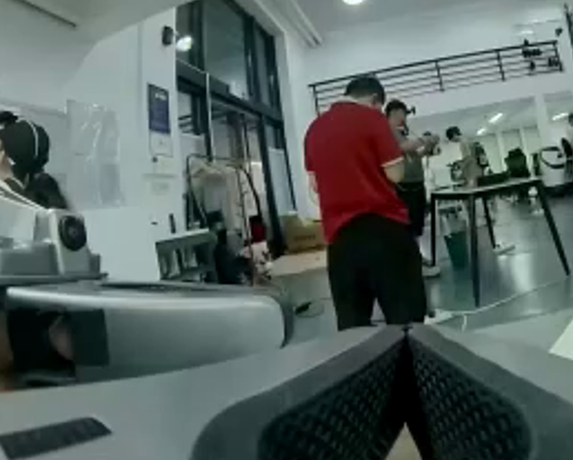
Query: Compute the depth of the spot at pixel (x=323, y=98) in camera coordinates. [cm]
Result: 638.2 cm
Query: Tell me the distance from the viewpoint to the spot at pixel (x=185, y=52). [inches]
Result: 174.9 in
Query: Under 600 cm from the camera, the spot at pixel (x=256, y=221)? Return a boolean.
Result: true
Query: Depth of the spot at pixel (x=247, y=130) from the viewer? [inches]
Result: 226.1 in
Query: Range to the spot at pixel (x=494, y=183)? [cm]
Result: 204.3 cm
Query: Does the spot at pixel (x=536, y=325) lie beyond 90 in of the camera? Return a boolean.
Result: false
